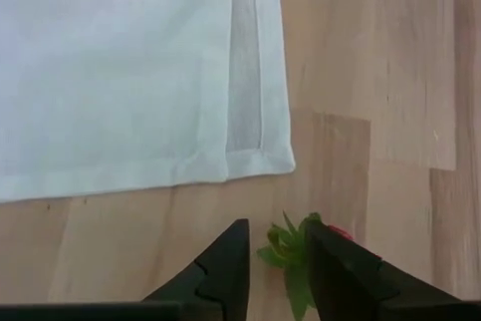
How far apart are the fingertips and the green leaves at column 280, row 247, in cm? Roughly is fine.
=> 4
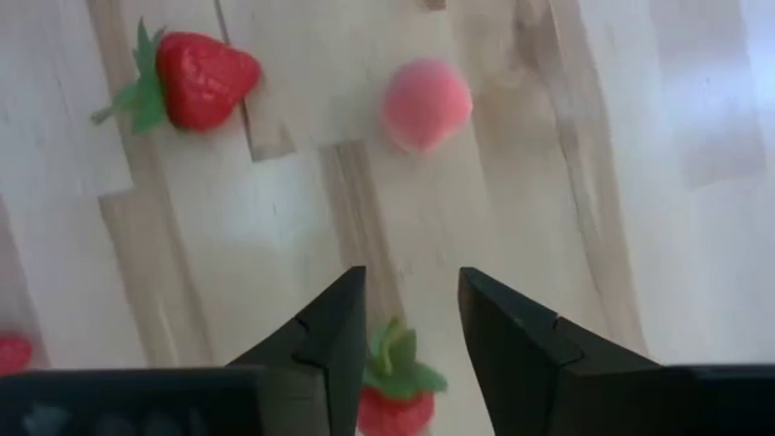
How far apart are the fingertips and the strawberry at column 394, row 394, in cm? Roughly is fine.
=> 7
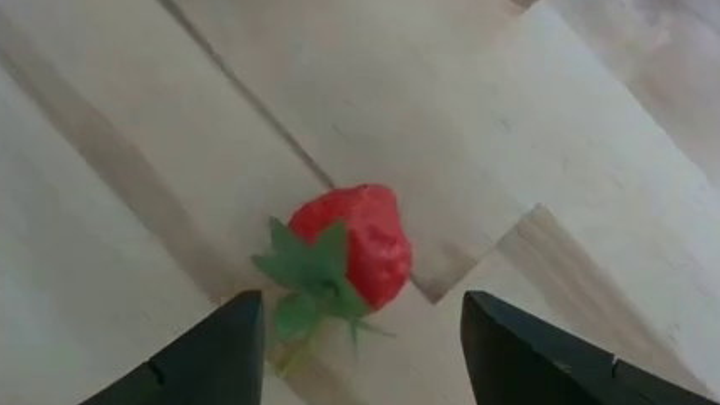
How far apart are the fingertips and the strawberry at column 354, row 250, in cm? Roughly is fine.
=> 2
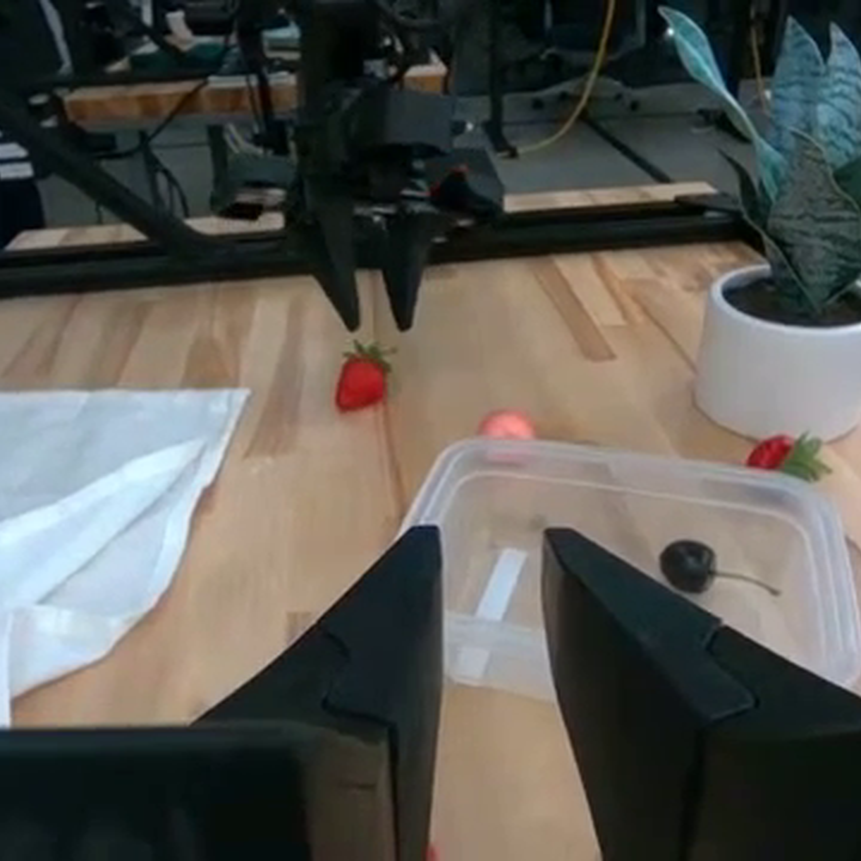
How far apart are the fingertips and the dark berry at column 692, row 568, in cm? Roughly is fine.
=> 26
